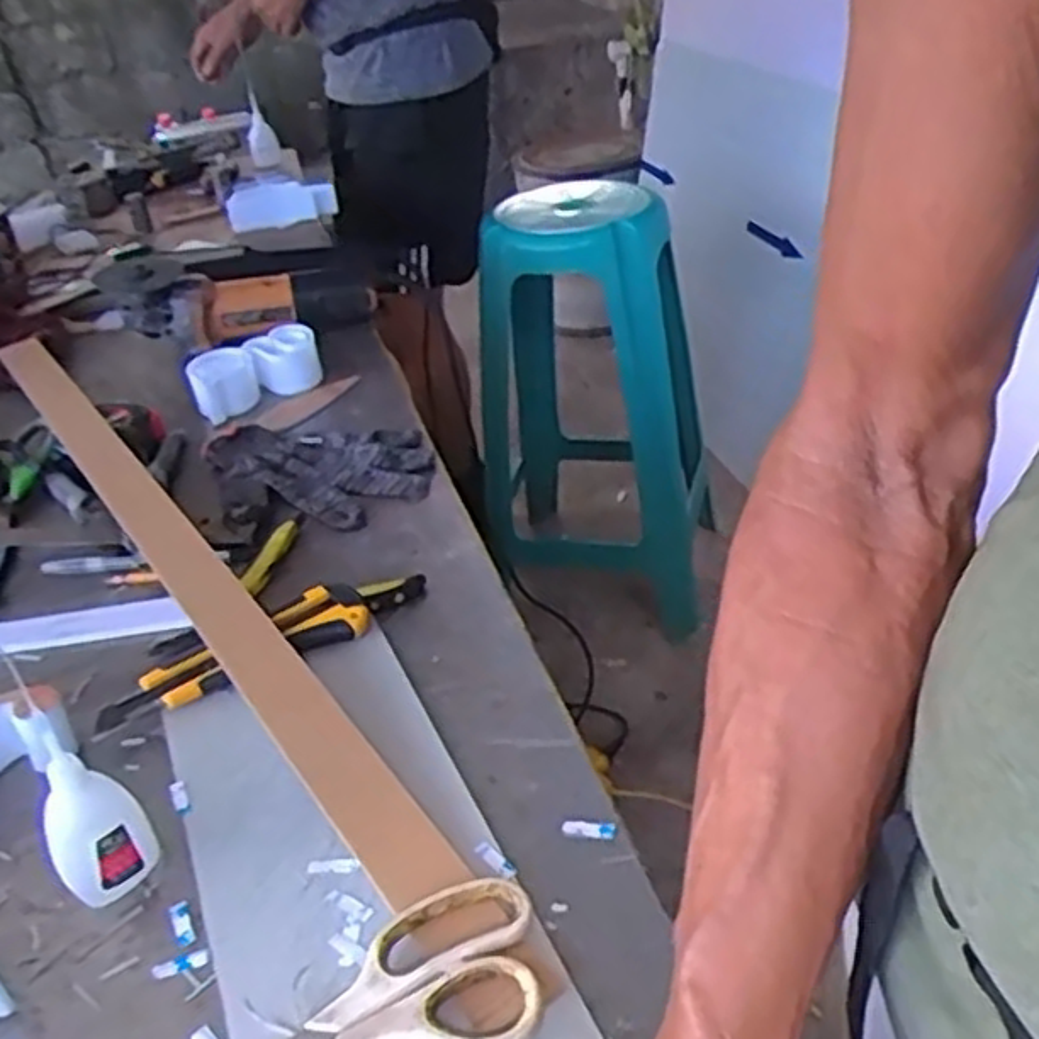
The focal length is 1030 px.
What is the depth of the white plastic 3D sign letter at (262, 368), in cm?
97.4
